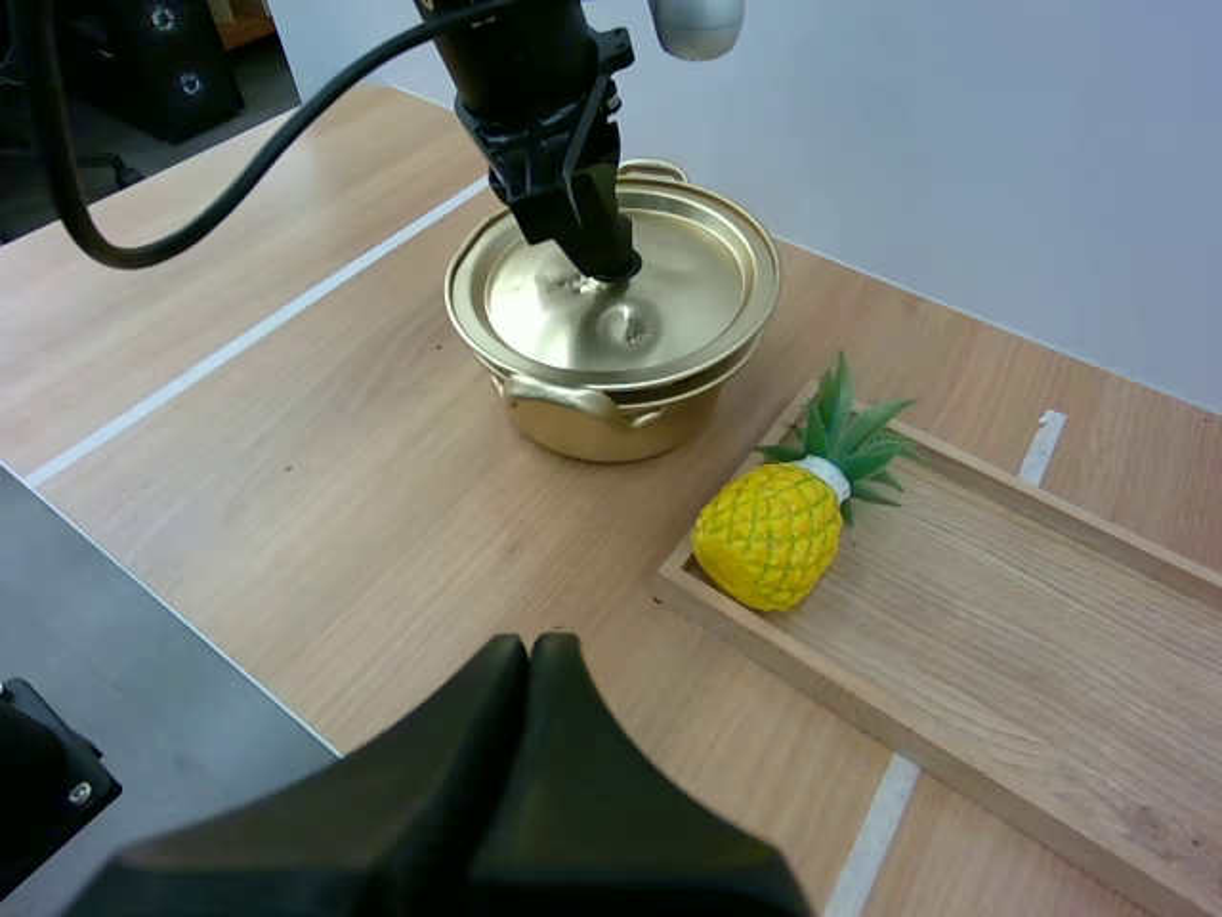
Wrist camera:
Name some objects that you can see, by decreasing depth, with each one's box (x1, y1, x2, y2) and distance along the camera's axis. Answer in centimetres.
- gold pot: [485, 338, 758, 462], 37.4 cm
- wooden tray: [657, 424, 1222, 917], 33.5 cm
- yellow toy pineapple: [693, 353, 913, 611], 31.0 cm

